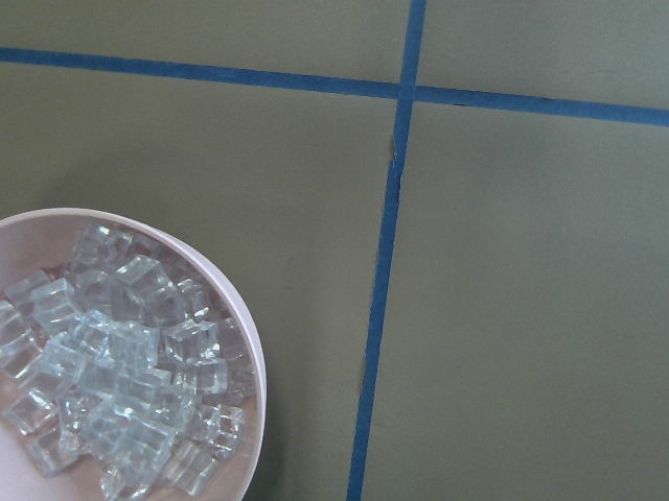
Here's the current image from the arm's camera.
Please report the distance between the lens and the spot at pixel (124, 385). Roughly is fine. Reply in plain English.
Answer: In this image, the depth of the spot at pixel (124, 385) is roughly 279 mm.
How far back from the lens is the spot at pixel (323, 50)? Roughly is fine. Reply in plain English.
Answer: Relative to the camera, the spot at pixel (323, 50) sits at a depth of 319 mm.
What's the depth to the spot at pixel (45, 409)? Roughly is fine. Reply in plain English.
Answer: Seen from the camera, the spot at pixel (45, 409) lies at a depth of 290 mm.
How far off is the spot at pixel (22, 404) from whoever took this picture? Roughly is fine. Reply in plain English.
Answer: Seen from the camera, the spot at pixel (22, 404) lies at a depth of 291 mm.
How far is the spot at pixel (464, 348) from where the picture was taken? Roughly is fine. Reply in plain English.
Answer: From the viewpoint of this photo, the spot at pixel (464, 348) is 327 mm away.
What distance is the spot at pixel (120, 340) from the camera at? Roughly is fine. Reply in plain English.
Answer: The distance from the camera to the spot at pixel (120, 340) comes out to 279 mm.
